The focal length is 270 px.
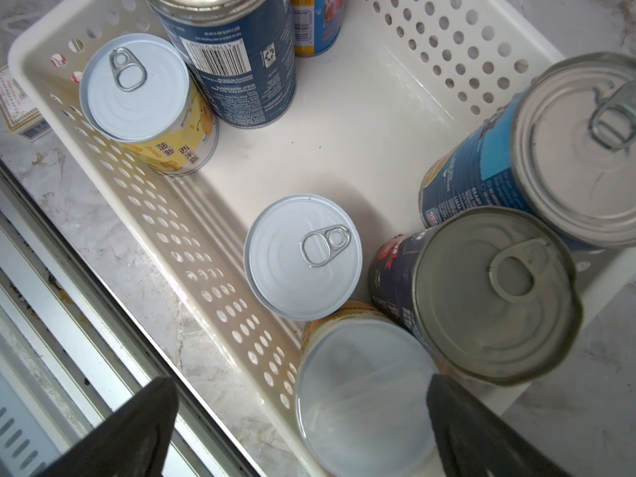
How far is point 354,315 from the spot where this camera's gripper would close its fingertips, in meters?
0.06

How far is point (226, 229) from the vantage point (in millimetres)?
229

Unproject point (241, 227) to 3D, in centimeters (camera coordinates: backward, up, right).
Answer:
(-23.0, 0.9, -6.7)

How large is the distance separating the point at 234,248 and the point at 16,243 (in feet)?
0.67

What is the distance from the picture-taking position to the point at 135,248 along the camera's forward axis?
0.23 metres

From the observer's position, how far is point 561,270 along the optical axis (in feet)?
0.41

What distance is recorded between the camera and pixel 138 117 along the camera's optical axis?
17.4cm

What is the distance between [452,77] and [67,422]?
0.41 m

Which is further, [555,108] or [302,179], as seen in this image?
[302,179]

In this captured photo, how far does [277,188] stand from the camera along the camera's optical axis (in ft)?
0.77

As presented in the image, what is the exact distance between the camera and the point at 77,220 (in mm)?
227

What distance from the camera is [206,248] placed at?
0.704 feet

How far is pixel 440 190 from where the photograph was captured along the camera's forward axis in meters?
0.20

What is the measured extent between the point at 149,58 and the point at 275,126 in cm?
10.1

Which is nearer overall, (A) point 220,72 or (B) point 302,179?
(A) point 220,72

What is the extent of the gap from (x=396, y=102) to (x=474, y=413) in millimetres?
231

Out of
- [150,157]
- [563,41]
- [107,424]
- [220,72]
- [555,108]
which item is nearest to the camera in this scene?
[107,424]

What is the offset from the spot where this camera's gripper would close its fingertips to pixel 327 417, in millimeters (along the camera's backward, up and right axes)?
(-38, -32, 9)

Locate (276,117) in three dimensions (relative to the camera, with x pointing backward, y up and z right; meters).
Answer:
(-0.236, 0.101, -0.037)

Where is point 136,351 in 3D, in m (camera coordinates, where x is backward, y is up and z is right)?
(-0.222, -0.090, -0.156)

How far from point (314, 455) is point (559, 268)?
0.14 metres

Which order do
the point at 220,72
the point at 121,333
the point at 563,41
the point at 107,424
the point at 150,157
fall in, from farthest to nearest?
the point at 563,41 > the point at 121,333 > the point at 150,157 > the point at 220,72 > the point at 107,424

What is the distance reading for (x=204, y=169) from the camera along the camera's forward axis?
0.23 meters

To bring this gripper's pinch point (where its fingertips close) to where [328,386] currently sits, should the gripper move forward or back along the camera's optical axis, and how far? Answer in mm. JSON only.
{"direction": "forward", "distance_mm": 40}

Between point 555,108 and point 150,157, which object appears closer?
point 555,108

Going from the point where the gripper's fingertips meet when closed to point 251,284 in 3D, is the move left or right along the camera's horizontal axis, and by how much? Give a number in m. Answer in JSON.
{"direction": "left", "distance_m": 0.037}

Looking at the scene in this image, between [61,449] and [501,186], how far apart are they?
355 millimetres
